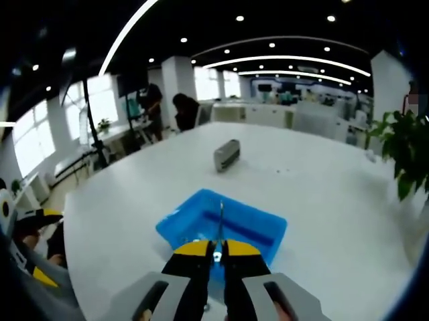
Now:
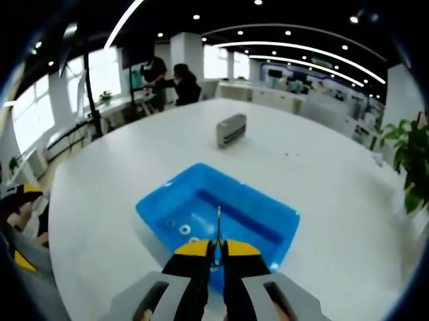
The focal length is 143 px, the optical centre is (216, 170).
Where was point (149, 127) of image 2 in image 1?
[151, 157]
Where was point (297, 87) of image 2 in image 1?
[288, 98]
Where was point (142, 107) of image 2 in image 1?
[140, 134]
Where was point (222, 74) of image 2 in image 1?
[214, 95]
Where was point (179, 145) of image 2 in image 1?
[183, 173]
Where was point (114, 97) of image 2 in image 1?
[113, 125]
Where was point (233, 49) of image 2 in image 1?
[222, 69]
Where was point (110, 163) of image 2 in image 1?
[121, 192]
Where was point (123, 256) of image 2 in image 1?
[144, 270]
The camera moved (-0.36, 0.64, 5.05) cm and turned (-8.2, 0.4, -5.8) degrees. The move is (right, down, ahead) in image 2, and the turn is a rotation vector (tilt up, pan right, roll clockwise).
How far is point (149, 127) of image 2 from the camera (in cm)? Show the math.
In image 1: (151, 157)
Lens distortion: too large to triangulate
Estimated depth ≈ 52.8 cm
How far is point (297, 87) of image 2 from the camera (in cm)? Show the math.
In image 1: (288, 98)
Lens distortion: too large to triangulate
Estimated depth ≈ 366.4 cm
